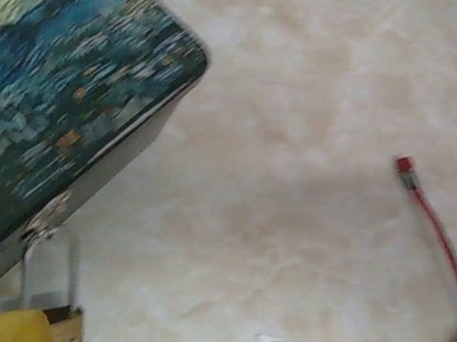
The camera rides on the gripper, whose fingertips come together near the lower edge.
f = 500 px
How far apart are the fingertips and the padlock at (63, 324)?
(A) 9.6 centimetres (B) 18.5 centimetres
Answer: B
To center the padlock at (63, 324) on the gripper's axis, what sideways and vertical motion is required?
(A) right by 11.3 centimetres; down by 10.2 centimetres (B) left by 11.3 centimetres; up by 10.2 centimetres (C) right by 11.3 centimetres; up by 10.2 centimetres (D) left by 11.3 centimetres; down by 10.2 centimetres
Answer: D
